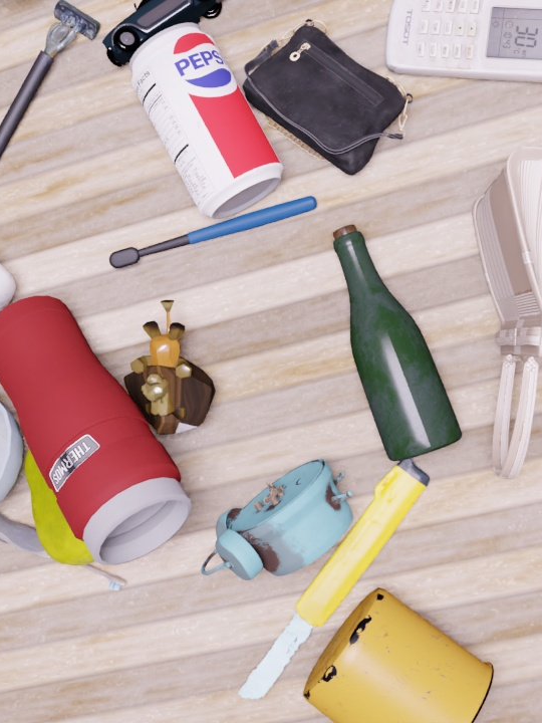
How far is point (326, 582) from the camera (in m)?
0.685
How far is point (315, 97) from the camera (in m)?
0.656
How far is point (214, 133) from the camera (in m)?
0.657
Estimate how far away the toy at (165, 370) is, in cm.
69.8
